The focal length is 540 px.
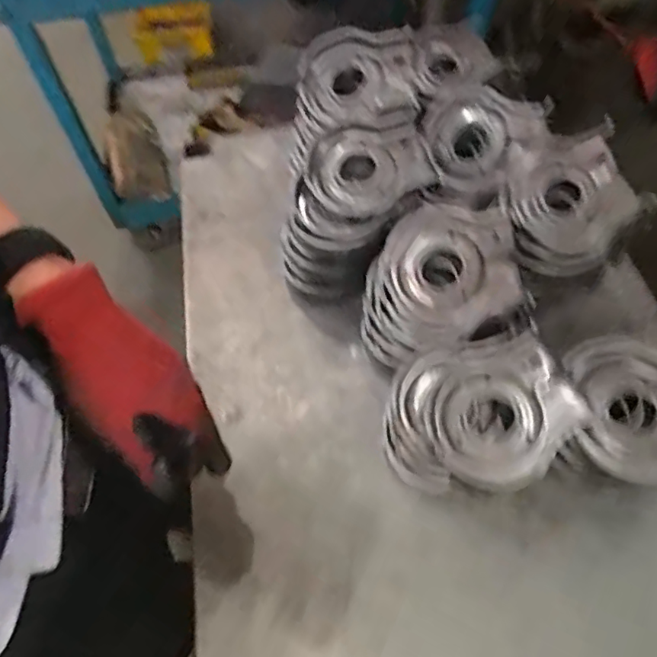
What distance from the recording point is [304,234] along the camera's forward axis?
529mm

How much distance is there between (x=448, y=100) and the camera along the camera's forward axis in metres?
0.61

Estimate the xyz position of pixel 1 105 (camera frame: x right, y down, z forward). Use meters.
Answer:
(-0.752, -0.514, 1.236)

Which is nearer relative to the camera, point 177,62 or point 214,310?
point 214,310

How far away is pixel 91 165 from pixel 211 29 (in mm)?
908

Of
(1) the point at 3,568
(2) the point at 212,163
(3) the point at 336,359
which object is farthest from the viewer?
(2) the point at 212,163

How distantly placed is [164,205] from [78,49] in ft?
1.90

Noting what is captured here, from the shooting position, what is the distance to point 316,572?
0.45m

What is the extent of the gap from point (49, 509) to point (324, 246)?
0.32m

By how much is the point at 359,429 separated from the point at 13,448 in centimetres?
29.1

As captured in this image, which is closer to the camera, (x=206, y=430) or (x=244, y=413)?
(x=206, y=430)

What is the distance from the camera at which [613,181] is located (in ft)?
1.76

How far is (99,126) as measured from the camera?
1.64m

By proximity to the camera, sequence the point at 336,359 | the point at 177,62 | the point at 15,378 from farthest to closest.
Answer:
the point at 177,62
the point at 336,359
the point at 15,378

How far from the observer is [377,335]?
525mm

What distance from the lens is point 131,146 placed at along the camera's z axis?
1.64m

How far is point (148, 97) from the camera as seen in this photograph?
171.5 centimetres

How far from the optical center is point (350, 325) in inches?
22.03

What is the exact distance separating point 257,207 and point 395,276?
268 mm

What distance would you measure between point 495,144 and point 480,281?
0.602 ft

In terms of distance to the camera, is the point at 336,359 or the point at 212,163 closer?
the point at 336,359

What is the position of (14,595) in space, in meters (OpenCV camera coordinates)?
(-0.183, 0.156, 0.313)

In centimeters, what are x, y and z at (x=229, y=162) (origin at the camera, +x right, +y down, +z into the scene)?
(-13.5, -22.6, 73.2)
